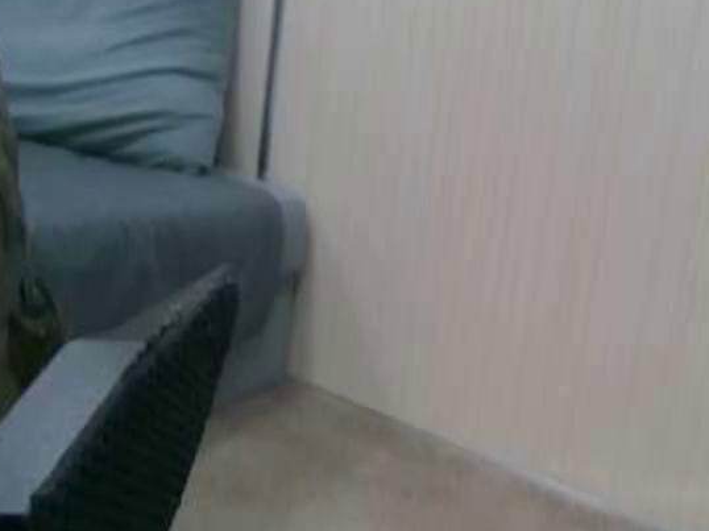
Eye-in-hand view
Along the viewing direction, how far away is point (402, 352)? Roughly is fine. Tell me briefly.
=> 122 cm or so.
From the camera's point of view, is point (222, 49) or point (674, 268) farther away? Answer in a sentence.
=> Point (222, 49) is further away.
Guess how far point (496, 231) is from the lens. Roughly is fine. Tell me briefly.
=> About 110 cm.
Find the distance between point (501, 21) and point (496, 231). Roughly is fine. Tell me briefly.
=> roughly 27 cm
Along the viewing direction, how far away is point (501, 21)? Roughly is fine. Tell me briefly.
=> Roughly 105 cm.
